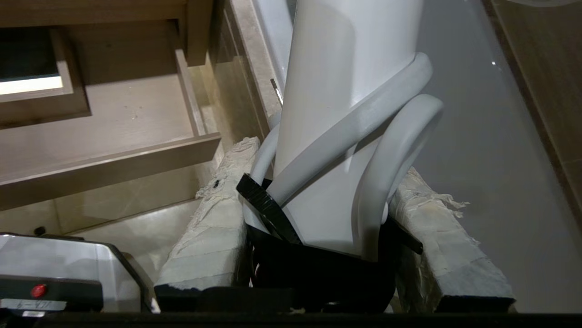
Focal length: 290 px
Along the viewing direction, how far away is pixel [118, 286]? Answer in a sentence.
=> That's 69.3 centimeters.
How far into the scene is pixel [77, 302], counting from the camera? Answer in a sentence.
=> I'd estimate 65.8 centimeters.
Give me the depth of pixel [122, 284]. Tell me briefly.
=> Depth: 69.6 centimeters.
How far would I have to move to get from pixel [118, 286] to pixel [77, 302] in a straight line? Tell me briefly.
=> Estimated: 8.6 centimeters.
